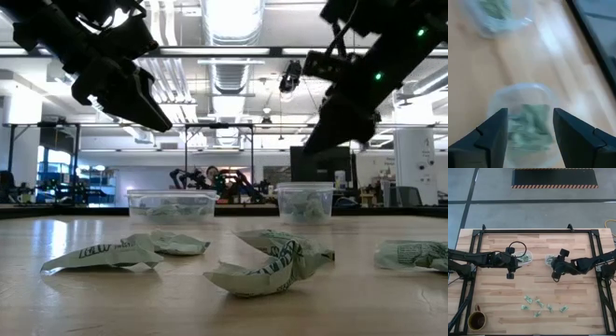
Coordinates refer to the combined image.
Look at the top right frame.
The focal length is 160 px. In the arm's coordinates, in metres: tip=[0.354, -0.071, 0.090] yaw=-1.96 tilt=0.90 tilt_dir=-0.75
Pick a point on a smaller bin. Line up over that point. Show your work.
Smaller bin: pixel (527, 130)
Spot straight below the gripper: (492, 140)
Error right in the picture: about 0.029 m
Error up in the picture: about 0.008 m
Picture right, in the arm's axes = (cos(yaw), sin(yaw)) = (cos(-1.96), sin(-1.96)) = (-0.379, -0.925)
Picture up, in the arm's axes = (-sin(yaw), cos(yaw)) = (0.925, -0.379)
Move = error right * picture right + error up * picture up = 0.029 * (-0.379, -0.925) + 0.008 * (0.925, -0.379) = (-0.004, -0.030) m
New position = tip + move = (0.354, -0.071) + (-0.004, -0.030) = (0.350, -0.101) m
Length of the move = sqrt((-0.004)^2 + (-0.030)^2) = 0.030 m
Lined up before moving (within 0.02 m)? 0.030 >= 0.02, so no
